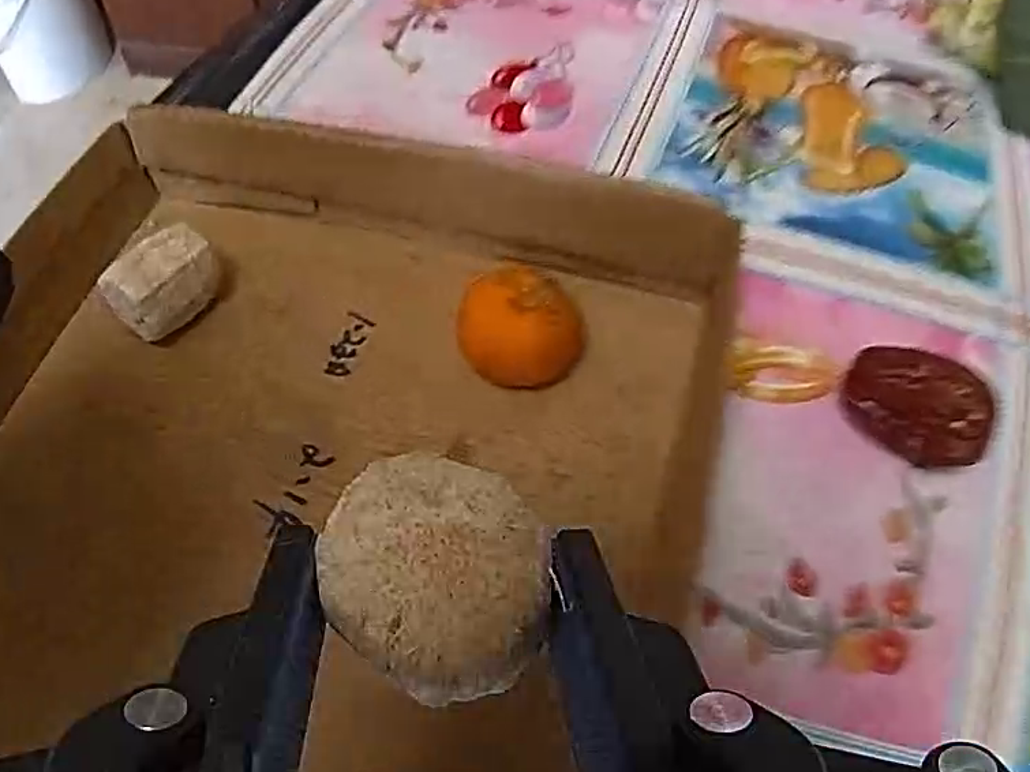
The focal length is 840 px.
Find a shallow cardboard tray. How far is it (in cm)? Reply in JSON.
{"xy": [441, 176], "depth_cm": 23.8}
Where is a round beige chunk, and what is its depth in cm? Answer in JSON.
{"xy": [437, 574], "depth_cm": 10.3}
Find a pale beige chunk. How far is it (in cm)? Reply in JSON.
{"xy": [161, 281], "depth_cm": 23.3}
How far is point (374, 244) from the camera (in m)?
0.261
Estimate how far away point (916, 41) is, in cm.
31.0
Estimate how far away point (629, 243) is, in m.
0.227
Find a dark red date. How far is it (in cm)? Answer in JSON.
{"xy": [918, 408], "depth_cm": 18.6}
